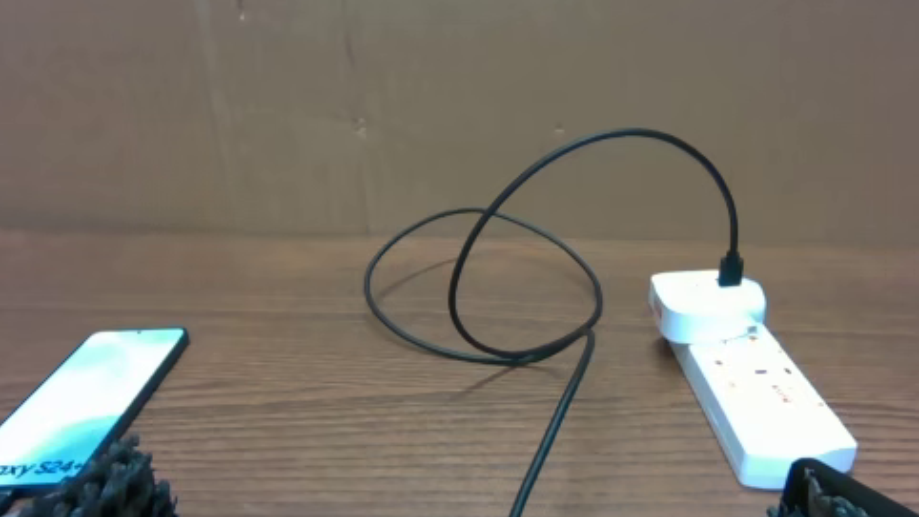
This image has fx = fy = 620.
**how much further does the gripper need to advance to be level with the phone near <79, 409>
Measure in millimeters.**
240 millimeters

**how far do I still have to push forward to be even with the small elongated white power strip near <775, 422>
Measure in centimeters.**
20.0 centimeters

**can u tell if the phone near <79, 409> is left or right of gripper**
left

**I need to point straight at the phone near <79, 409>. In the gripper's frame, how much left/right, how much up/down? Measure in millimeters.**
256 millimeters to the left, 175 millimeters down

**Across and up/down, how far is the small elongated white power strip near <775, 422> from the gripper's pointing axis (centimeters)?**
15.9 centimeters to the right, 15.0 centimeters down

